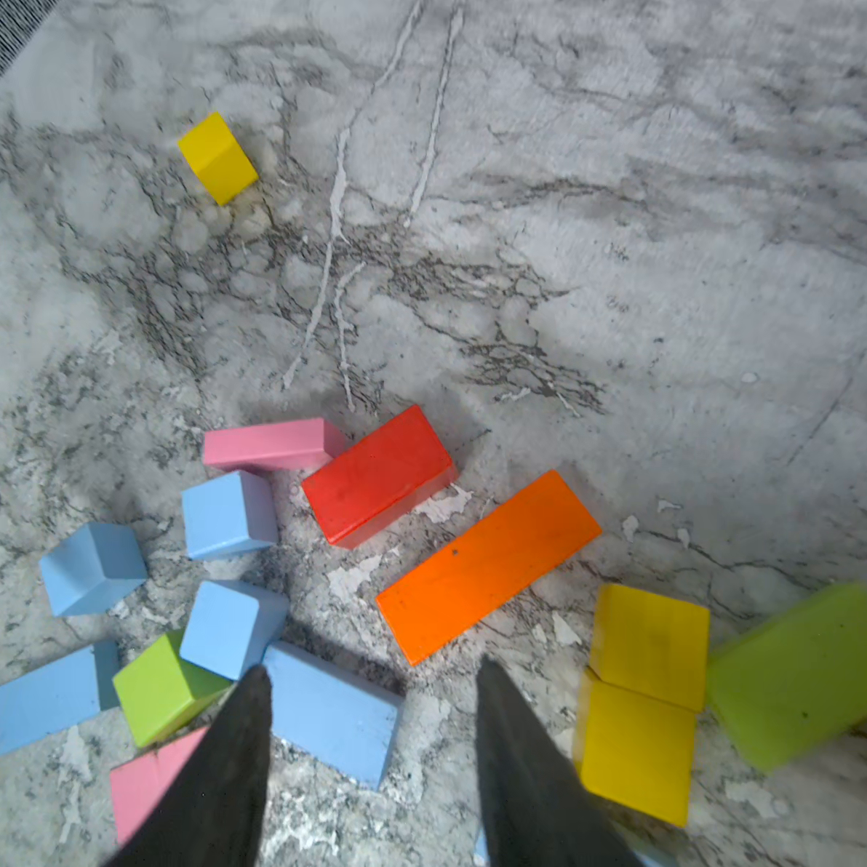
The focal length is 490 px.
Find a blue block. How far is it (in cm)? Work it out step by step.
Position in the image: (64, 692)
Endpoints: (41, 667), (68, 726)
Size in pixels = √((68 - 41)² + (726 - 667)²) = 65 px
True size ≈ 3.0 cm
Distance from the camera = focal length × true size / size in pixels = 490 × 3.0 / 65 = 22.6 cm
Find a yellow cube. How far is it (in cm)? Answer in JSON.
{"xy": [209, 147], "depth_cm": 29.3}
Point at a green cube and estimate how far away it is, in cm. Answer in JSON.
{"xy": [830, 662], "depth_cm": 16.0}
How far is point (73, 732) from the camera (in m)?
0.243
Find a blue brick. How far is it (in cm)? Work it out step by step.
Position in the image: (228, 508)
Endpoints: (185, 521), (273, 507)
Size in pixels = √((273 - 185)² + (521 - 507)²) = 89 px
True size ≈ 4.0 cm
Distance from the camera = focal length × true size / size in pixels = 490 × 4.0 / 89 = 22.0 cm
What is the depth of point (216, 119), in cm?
29.7
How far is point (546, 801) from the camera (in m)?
0.063
